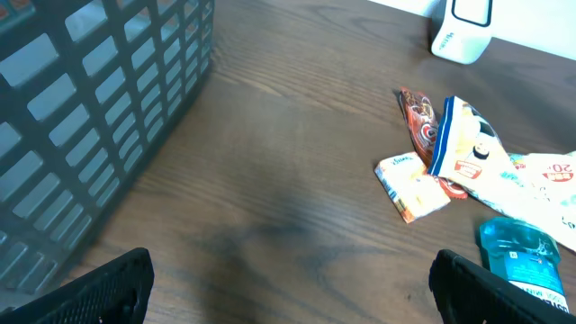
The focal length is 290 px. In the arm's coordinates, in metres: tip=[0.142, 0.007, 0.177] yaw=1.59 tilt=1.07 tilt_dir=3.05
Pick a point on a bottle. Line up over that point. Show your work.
Bottle: pixel (520, 247)
Going straight down, the gripper lands: below the picture
Gap right in the picture: about 0.282 m
Gap up in the picture: about 0.074 m
Picture right, in the arm's axes = (cos(yaw), sin(yaw)) = (cos(1.59), sin(1.59)) = (-0.019, 1.000)
Picture up, in the arm's axes = (-sin(yaw), cos(yaw)) = (-1.000, -0.019)
Move = gap right * picture right + gap up * picture up = 0.282 * (-0.019, 1.000) + 0.074 * (-1.000, -0.019) = (-0.079, 0.281) m
Target = tip + move = (0.142, 0.007) + (-0.079, 0.281) = (0.063, 0.288) m
Length of the move = sqrt((-0.079)^2 + 0.281^2) = 0.292 m
Lined up before moving (within 0.02 m)? 0.292 >= 0.02, so no
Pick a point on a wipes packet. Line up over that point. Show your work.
Wipes packet: pixel (418, 197)
Going straight down, the gripper lands: below the picture
Gap right in the picture: about 0.177 m
Gap up in the picture: about 0.125 m
Picture right, in the arm's axes = (cos(yaw), sin(yaw)) = (cos(1.59), sin(1.59)) = (-0.019, 1.000)
Picture up, in the arm's axes = (-sin(yaw), cos(yaw)) = (-1.000, -0.019)
Move = gap right * picture right + gap up * picture up = 0.177 * (-0.019, 1.000) + 0.125 * (-1.000, -0.019) = (-0.128, 0.175) m
Target = tip + move = (0.142, 0.007) + (-0.128, 0.175) = (0.014, 0.182) m
Length of the move = sqrt((-0.128)^2 + 0.175^2) = 0.217 m
Lined up before moving (within 0.02 m)? 0.217 >= 0.02, so no
